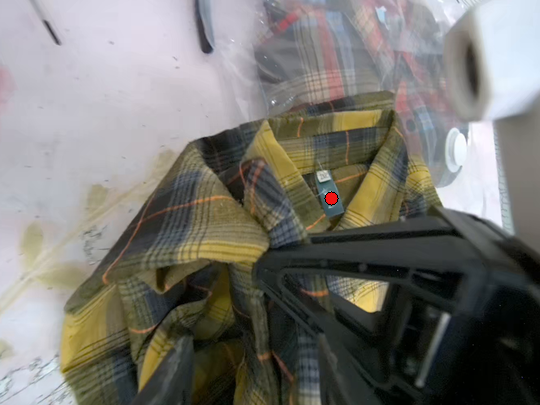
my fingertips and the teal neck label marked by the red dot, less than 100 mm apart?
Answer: no
